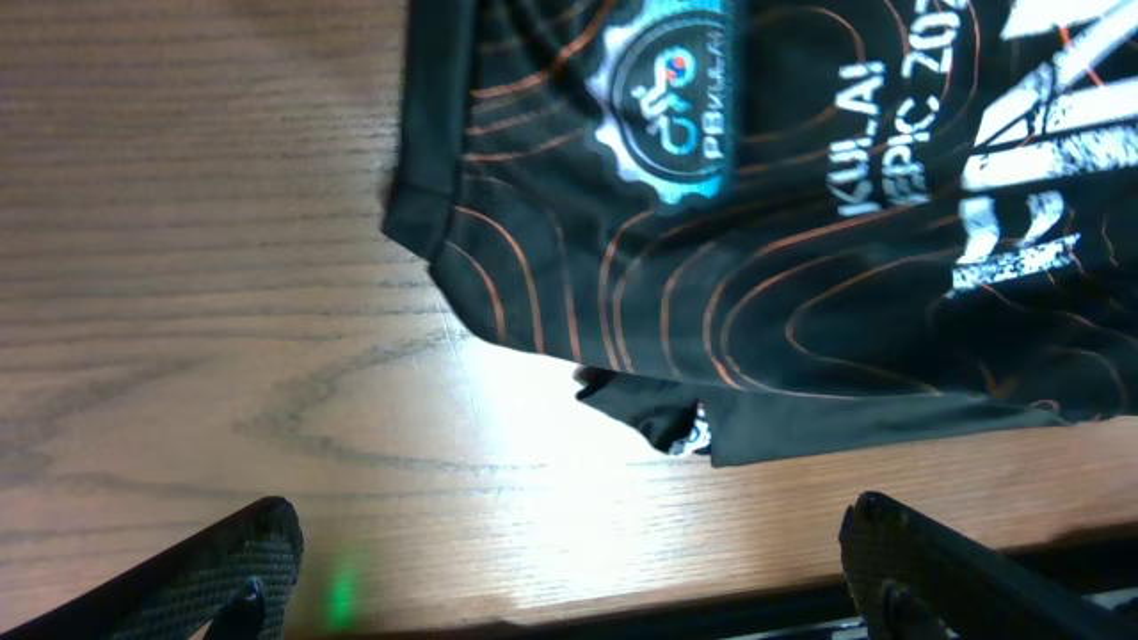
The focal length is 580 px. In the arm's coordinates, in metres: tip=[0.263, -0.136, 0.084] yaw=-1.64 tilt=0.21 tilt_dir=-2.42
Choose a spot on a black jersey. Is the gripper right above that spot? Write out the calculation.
Black jersey: pixel (765, 196)
Going straight down, the gripper lands at: (523, 253)
Gap right in the picture: about 0.073 m
Gap up in the picture: about 0.015 m
Picture right, in the arm's axes = (cos(yaw), sin(yaw)) = (cos(-1.64), sin(-1.64)) = (-0.069, -0.998)
Picture up, in the arm's axes = (-sin(yaw), cos(yaw)) = (0.998, -0.069)
Move = gap right * picture right + gap up * picture up = 0.073 * (-0.069, -0.998) + 0.015 * (0.998, -0.069) = (0.010, -0.074) m
Target = tip + move = (0.263, -0.136) + (0.010, -0.074) = (0.273, -0.210) m
Length of the move = sqrt(0.010^2 + (-0.074)^2) = 0.075 m
Lined up (within 0.02 m)? 0.075 >= 0.02, so no
